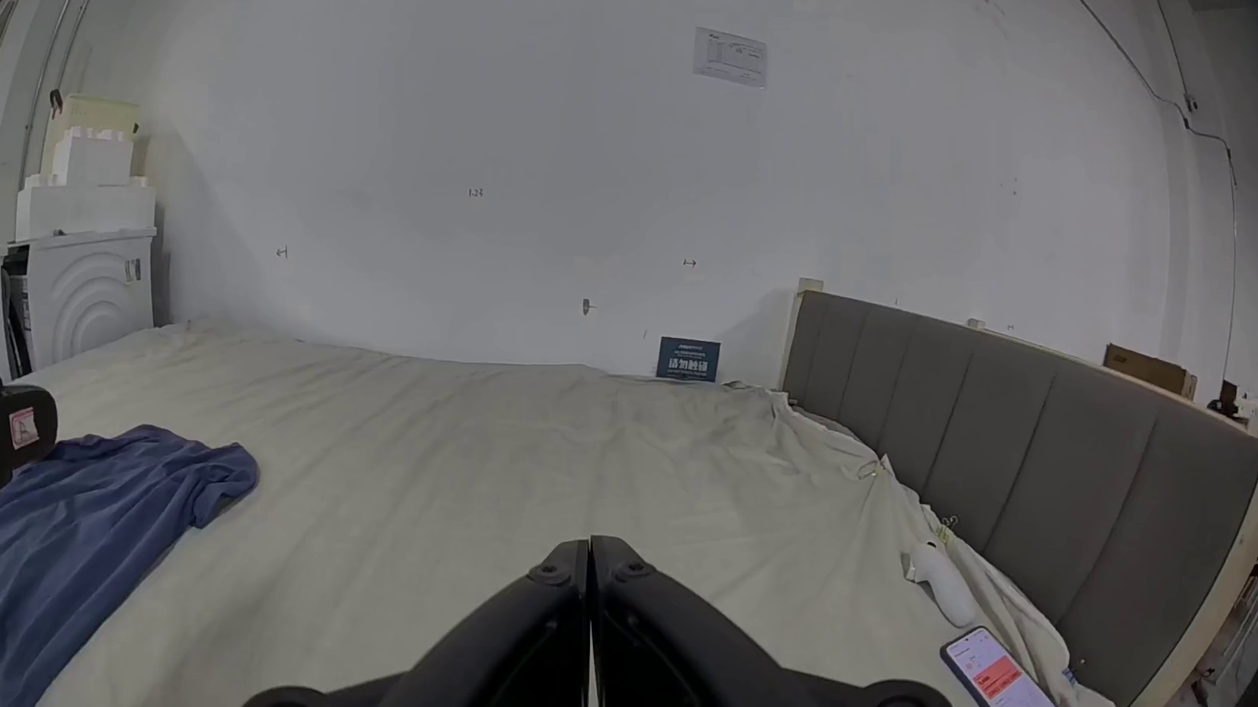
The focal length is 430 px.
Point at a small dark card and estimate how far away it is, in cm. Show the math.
Location: (681, 360)
Endpoints: (658, 356), (717, 362)
Span in pixels = √((717 − 658)² + (362 − 356)²) = 59 px
Actual span ≈ 17.4 cm
Distance = focal length × actual span / span in pixels = 430 × 17.4 / 59 = 126.8 cm
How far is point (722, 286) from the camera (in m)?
1.178
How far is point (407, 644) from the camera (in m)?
0.291
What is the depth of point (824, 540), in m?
0.474
